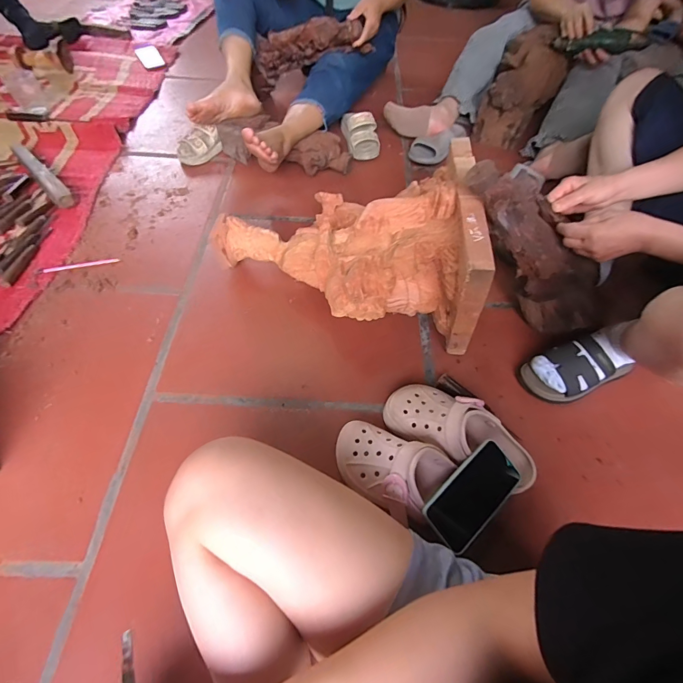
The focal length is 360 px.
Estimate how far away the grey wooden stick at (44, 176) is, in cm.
96.4
